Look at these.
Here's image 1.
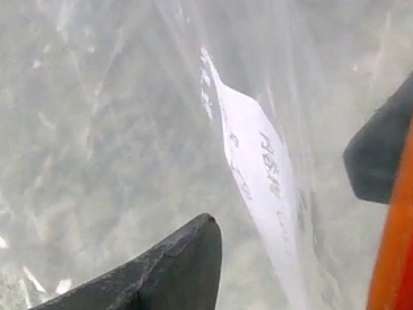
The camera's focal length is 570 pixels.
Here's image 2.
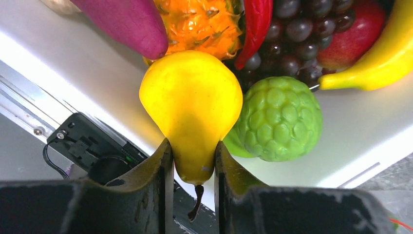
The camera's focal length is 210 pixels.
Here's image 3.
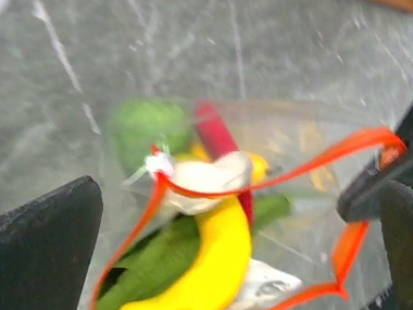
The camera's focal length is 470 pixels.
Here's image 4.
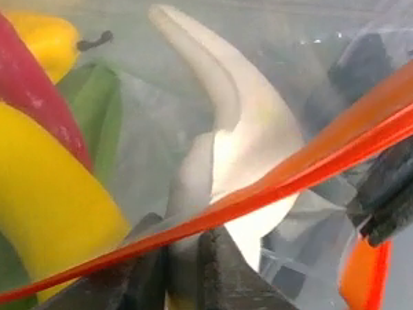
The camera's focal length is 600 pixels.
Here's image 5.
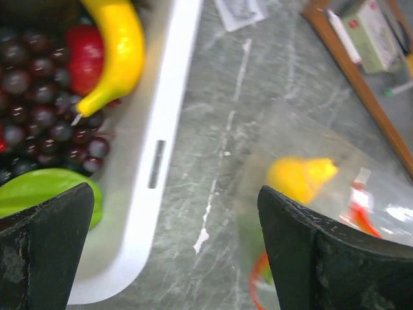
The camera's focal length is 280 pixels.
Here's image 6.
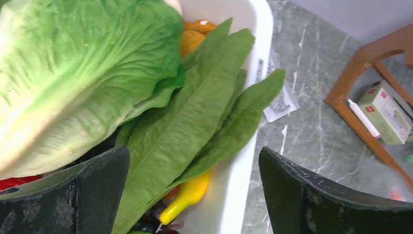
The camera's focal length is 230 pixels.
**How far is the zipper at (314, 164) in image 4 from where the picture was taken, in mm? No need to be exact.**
116 millimetres

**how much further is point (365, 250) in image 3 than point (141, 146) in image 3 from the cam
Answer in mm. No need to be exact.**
80 millimetres

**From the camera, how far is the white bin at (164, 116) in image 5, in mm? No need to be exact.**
213 millimetres

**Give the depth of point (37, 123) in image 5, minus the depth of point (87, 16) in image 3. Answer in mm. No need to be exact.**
-256 millimetres

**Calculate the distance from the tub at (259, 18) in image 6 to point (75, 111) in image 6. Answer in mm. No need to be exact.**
227 millimetres

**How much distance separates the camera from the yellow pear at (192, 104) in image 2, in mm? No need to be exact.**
123 millimetres

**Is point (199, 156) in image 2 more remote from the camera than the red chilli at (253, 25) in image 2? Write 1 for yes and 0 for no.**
0

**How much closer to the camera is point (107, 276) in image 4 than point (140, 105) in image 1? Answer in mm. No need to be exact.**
230 millimetres

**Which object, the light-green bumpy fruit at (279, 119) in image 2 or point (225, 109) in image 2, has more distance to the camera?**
the light-green bumpy fruit at (279, 119) in image 2

